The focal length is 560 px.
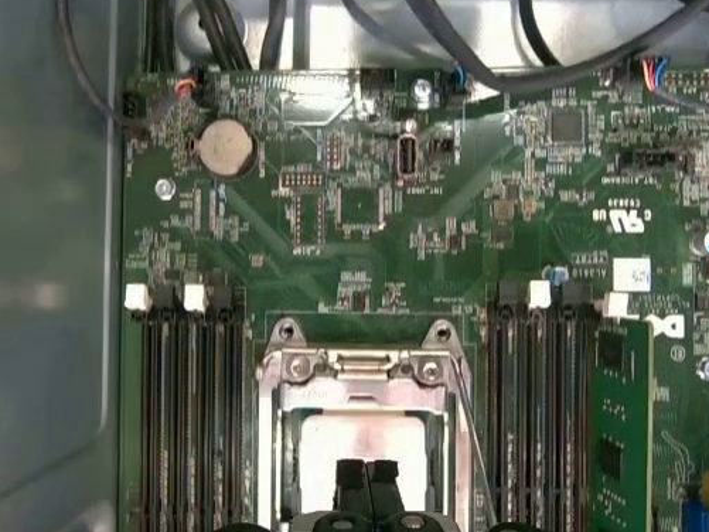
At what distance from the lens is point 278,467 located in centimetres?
19.7

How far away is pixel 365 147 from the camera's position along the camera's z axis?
20.5 centimetres

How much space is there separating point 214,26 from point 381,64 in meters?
0.067

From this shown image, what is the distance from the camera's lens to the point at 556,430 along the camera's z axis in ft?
0.645

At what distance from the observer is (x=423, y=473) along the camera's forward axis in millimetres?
193

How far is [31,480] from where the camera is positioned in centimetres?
15.6

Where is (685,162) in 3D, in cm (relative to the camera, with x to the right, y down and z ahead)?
(11.6, -3.7, 20.0)

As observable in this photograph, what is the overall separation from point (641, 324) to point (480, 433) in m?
0.065

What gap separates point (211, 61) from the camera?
224 mm

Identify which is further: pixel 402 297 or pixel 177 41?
pixel 177 41

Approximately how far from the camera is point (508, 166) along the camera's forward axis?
20.3cm

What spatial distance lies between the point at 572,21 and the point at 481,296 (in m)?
0.113

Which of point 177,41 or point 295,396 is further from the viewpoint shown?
point 177,41

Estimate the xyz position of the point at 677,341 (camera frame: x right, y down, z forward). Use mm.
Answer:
(113, 27, 200)

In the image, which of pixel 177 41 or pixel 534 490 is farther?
pixel 177 41

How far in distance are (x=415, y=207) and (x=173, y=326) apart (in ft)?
0.319

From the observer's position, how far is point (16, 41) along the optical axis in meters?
0.149

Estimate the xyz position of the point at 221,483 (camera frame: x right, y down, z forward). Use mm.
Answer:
(-48, 79, 201)

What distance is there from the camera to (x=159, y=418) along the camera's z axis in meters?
0.202

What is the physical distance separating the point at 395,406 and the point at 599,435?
0.068 m

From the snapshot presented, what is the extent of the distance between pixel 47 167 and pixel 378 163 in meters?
0.109
